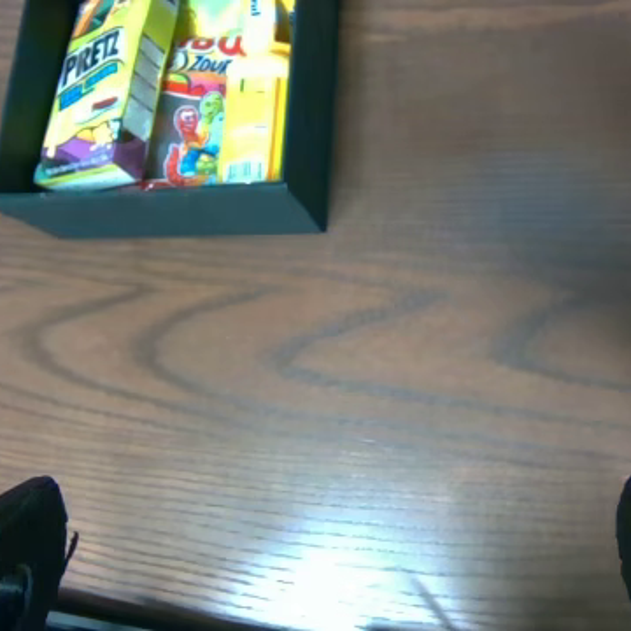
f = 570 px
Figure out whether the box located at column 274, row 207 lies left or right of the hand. Easy: left.
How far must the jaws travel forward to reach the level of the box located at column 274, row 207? About 26.1 cm.
